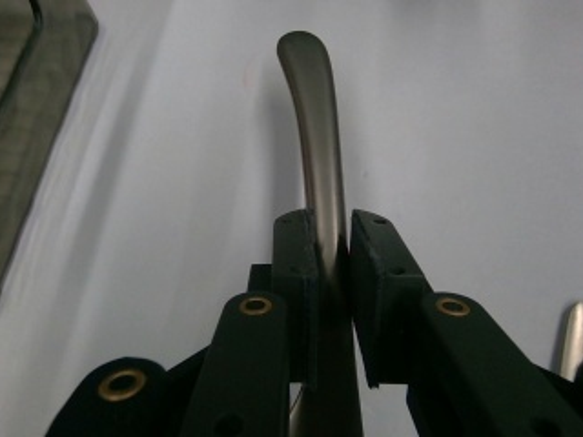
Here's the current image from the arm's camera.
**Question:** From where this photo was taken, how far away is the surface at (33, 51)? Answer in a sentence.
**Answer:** The estimated depth of the surface at (33, 51) from the camera is 0.151 meters.

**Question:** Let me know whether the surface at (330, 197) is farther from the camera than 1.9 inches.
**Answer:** Yes

